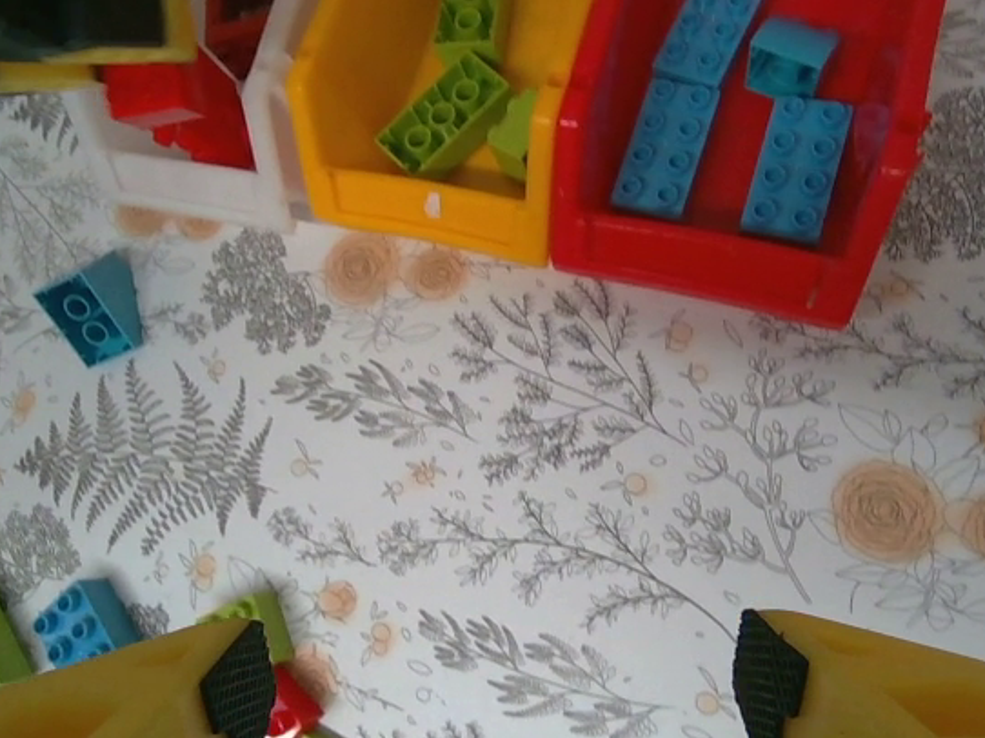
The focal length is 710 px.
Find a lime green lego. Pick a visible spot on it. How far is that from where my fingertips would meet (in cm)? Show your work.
Where the fingertips would meet: pixel (503, 647), depth: about 9.3 cm
Lime green lego: pixel (442, 128), depth: about 34.1 cm
Ahead = object depth - fingertip depth = 34.1 - 9.3 = 24.8 cm
Right of the fingertips: about -2.6 cm
Down from the fingertips: about -15.6 cm
Distance = sqrt(ahead^2 + right^2 + down^2) = sqrt(24.8^2 + (-2.6)^2 + (-15.6)^2) = 29.4 cm
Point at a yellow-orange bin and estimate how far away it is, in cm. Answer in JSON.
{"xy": [366, 60], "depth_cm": 33.4}
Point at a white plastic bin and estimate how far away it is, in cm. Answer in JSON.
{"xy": [144, 173], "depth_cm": 35.9}
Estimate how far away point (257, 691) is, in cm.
8.9
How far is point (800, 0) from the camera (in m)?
0.328
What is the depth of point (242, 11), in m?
0.393
